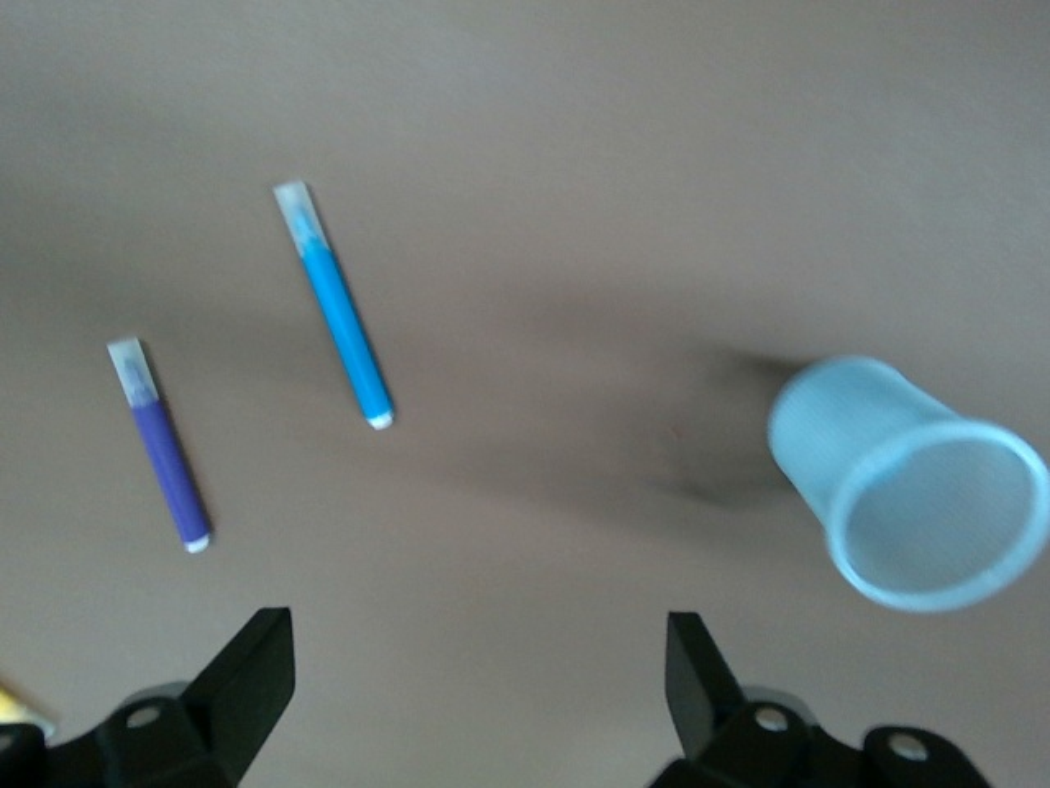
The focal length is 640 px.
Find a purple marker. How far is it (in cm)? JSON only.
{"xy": [161, 445], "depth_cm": 36.0}
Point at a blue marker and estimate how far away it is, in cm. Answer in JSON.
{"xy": [335, 309], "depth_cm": 33.1}
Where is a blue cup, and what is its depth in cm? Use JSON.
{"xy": [911, 486], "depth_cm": 33.5}
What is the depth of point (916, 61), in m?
0.289
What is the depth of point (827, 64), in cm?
29.1
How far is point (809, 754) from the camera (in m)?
0.098
